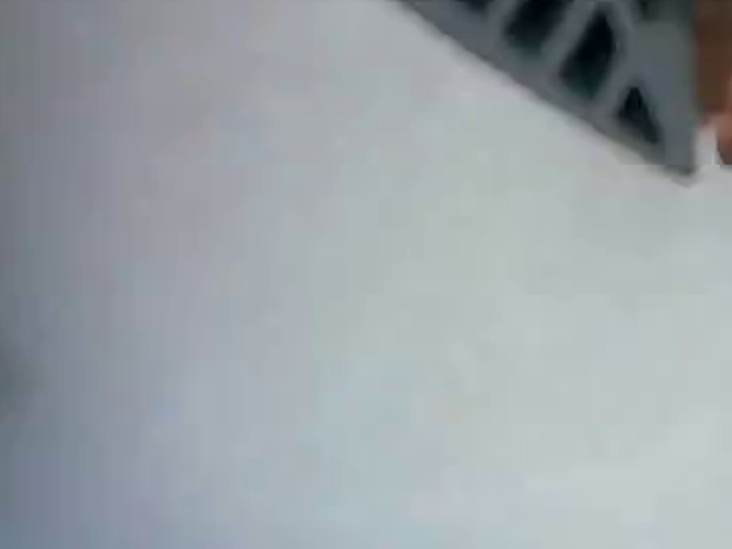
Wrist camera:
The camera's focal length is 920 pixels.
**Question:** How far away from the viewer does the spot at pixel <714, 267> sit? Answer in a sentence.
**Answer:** The range from the camera to the spot at pixel <714, 267> is 18.4 cm.

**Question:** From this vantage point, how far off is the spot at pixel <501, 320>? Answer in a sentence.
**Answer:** The spot at pixel <501, 320> has a depth from the camera of 18.9 cm.

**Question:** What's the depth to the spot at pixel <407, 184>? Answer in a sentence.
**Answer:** The scene depth at the spot at pixel <407, 184> is 19.3 cm.

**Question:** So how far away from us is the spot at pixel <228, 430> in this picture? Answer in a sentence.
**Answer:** Relative to the camera, the spot at pixel <228, 430> sits at a depth of 19.8 cm.

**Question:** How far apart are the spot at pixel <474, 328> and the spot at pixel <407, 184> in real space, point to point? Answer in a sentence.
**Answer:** The estimated distance from the spot at pixel <407, 184> to the spot at pixel <474, 328> is 3.3 cm.

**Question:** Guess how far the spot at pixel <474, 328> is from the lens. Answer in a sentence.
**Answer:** Judging by eye, the spot at pixel <474, 328> is 18.9 cm from the camera.

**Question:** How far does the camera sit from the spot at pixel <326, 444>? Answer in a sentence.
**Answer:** The camera's distance to the spot at pixel <326, 444> comes out to 19.4 cm.

